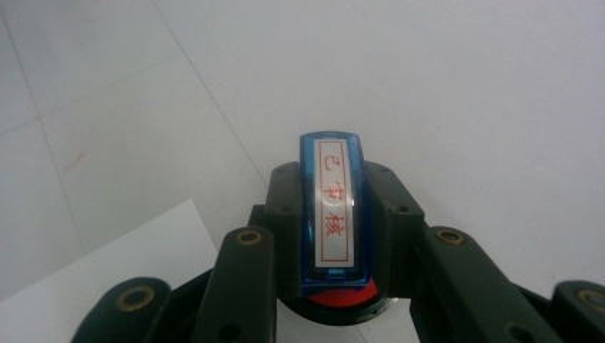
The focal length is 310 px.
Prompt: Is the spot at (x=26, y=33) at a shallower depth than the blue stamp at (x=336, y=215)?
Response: No

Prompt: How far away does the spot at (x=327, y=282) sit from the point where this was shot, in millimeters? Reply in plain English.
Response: The spot at (x=327, y=282) lies at roughly 87 mm from the camera.

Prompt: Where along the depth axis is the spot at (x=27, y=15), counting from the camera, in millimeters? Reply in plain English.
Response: The camera is separated from the spot at (x=27, y=15) by 214 mm.

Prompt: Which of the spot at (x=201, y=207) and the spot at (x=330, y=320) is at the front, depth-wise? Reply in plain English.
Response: Weighing the spot at (x=201, y=207) against the spot at (x=330, y=320) for camera distance, the nearer is the spot at (x=330, y=320).

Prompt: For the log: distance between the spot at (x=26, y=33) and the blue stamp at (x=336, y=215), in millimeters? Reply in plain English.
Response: The spot at (x=26, y=33) and the blue stamp at (x=336, y=215) are 251 mm apart.

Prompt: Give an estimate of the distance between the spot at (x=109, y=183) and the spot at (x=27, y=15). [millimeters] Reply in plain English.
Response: Going straight from the spot at (x=109, y=183) to the spot at (x=27, y=15) covers 153 mm.

